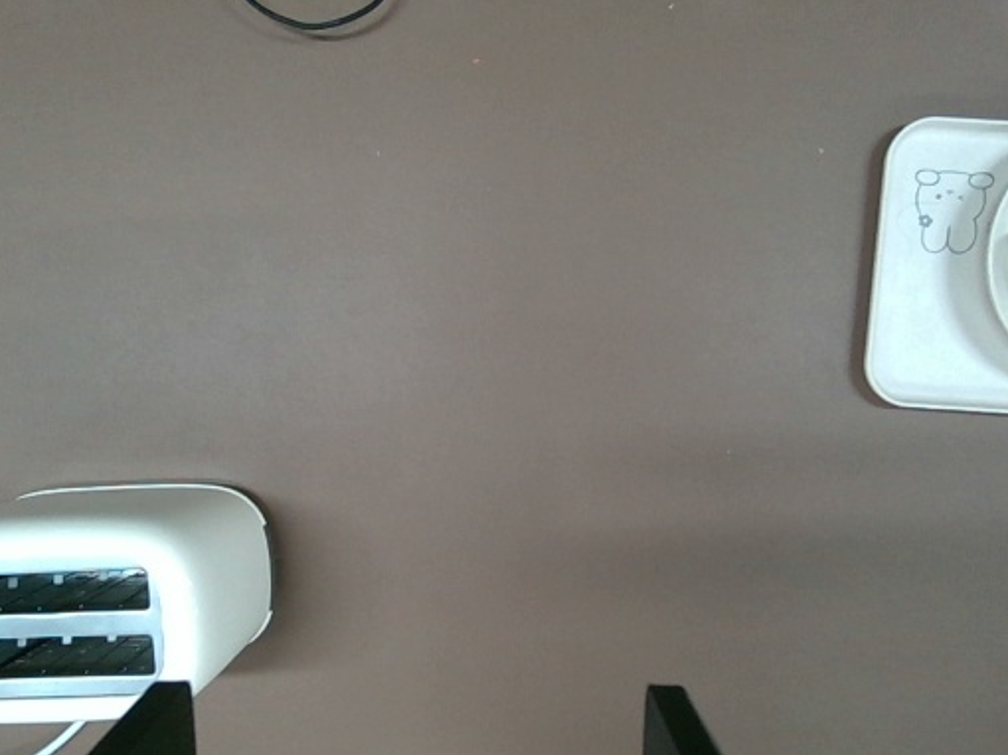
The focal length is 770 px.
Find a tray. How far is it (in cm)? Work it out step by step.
Location: (941, 352)
Edges: (977, 410), (994, 122)
Apparent size = √((994 - 977)² + (410 - 122)²) = 289 px
True size ≈ 22.2 cm
Distance = focal length · true size / apparent size = 770 · 22.2 / 289 = 59.1 cm
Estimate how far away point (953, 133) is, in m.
0.585
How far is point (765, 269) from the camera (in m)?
0.602
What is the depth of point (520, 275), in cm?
60.7
